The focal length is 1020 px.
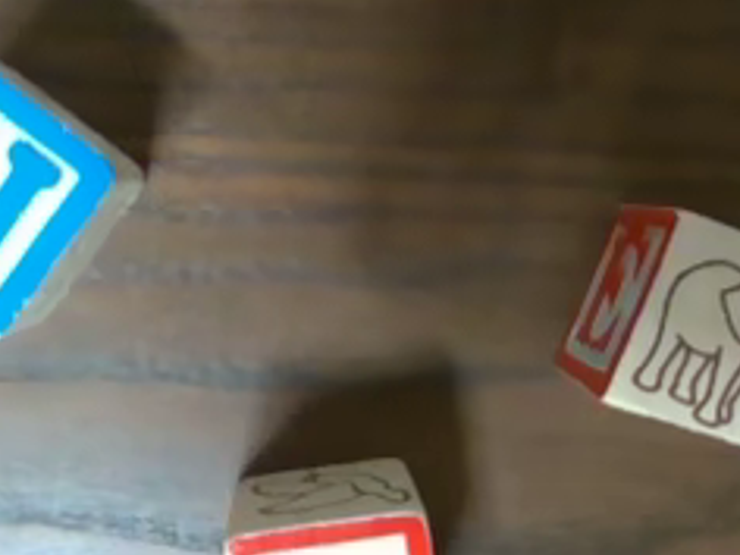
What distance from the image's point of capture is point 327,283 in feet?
0.565

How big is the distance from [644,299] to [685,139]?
42 mm

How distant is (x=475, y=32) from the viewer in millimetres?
171

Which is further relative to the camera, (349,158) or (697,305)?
(349,158)

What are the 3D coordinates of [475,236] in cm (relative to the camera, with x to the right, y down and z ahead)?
(1.7, -0.7, 17.4)

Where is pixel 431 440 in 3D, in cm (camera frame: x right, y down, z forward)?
(1.0, 2.8, 17.6)

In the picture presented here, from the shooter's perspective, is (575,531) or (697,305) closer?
(697,305)

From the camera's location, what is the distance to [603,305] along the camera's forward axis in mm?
161

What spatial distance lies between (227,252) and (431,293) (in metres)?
0.035

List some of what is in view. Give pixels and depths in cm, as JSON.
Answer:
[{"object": "elephant cube", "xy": [719, 330], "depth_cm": 14.6}]

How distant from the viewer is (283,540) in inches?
5.65

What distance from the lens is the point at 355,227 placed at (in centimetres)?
17.2

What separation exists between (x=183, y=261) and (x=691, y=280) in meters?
0.080

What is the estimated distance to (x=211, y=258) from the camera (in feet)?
0.558

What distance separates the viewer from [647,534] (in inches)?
7.09

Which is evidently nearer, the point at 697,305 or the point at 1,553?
the point at 697,305

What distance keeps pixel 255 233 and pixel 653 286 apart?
65 mm

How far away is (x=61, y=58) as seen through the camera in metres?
0.166
